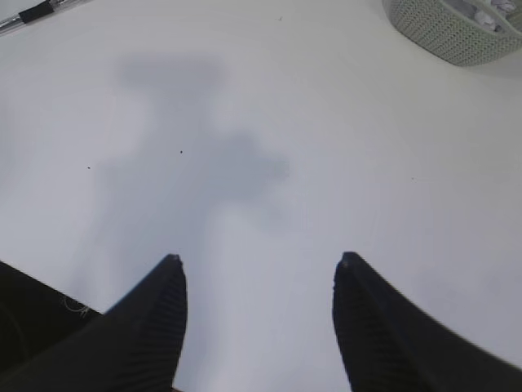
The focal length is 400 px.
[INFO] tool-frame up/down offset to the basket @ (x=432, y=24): Up 0.05 metres
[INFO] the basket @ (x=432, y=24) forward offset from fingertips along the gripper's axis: 0.33 metres
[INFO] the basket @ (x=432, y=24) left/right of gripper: Right
